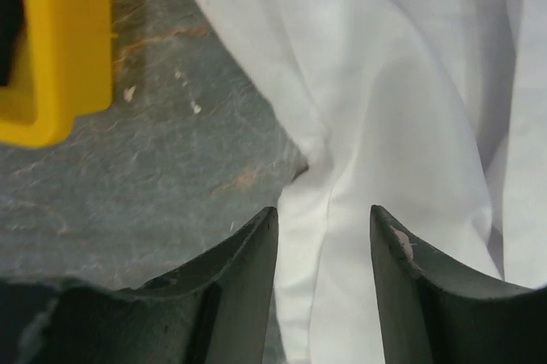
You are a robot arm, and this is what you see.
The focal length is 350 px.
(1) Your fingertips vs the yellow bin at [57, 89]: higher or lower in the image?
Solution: lower
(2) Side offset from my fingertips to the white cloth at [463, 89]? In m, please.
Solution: right 0.084 m
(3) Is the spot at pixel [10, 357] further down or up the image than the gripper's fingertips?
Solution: down
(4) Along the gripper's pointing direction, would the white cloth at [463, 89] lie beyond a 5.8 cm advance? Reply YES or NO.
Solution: YES
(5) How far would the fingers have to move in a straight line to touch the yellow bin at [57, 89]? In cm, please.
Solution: around 14.9 cm
